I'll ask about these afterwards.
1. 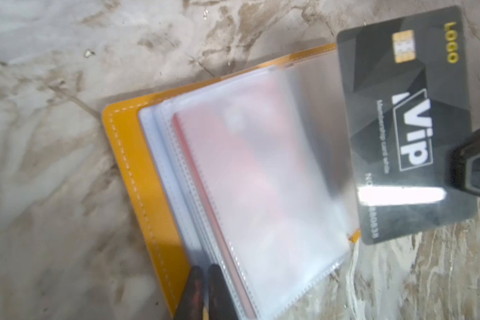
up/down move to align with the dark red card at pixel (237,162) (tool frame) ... Up 0.04 meters.
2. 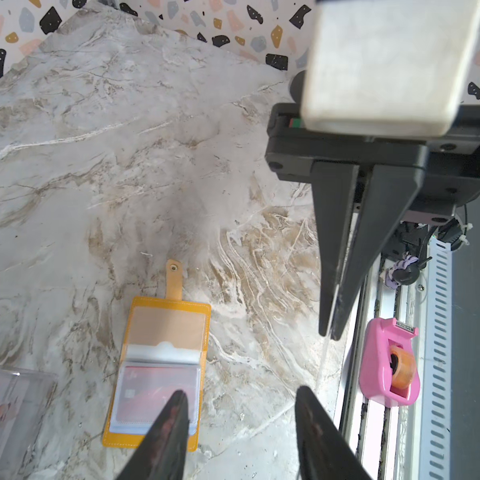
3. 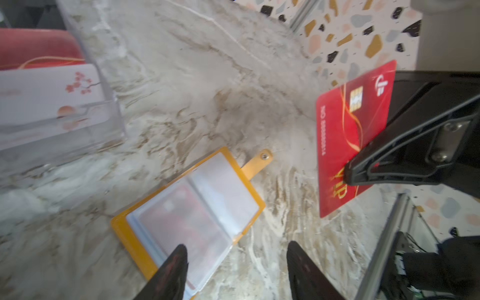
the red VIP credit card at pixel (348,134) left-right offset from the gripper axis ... Right 0.07 meters.
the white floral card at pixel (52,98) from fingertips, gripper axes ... Left 0.15 meters, then up 0.07 meters, then forward 0.09 meters.
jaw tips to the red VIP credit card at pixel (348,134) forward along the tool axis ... 0.03 meters.
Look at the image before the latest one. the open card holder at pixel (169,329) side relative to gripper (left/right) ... Left.
